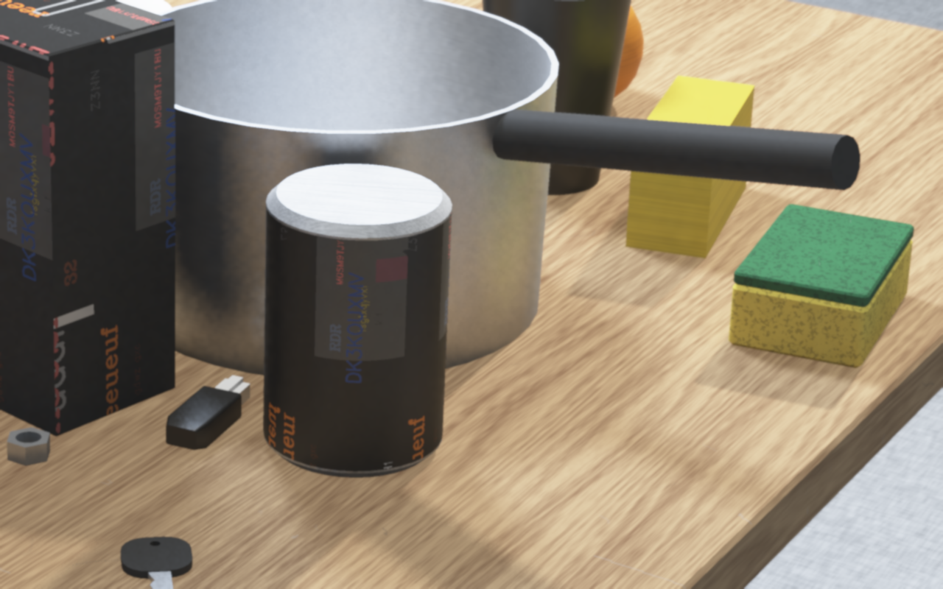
Operator: Kindly provide the distance between the nut @ <28, 446> and the sponge @ <821, 285>. Measure in mm. Number only.
Robot: 357
Operator: From the key @ <156, 559>, how far is the point at <477, 0> (mm)? Number only.
Robot: 738
Operator: At what distance from the camera does the sponge @ <821, 285> appear (mm)? Number only.
Robot: 1246
Operator: Please tell me the depth of the key @ <156, 559> as seen from the camera. Measure in mm. Number only.
Robot: 1060
Operator: please estimate depth for the plug @ <207, 414>
Measure in mm. Number only.
Robot: 1156
Operator: quick q: the nut @ <28, 446> under 2300 millimetres from the cam?
Robot: yes
Operator: Distance of the point at <787, 302> from the lens (mm)? Number only.
Robot: 1251
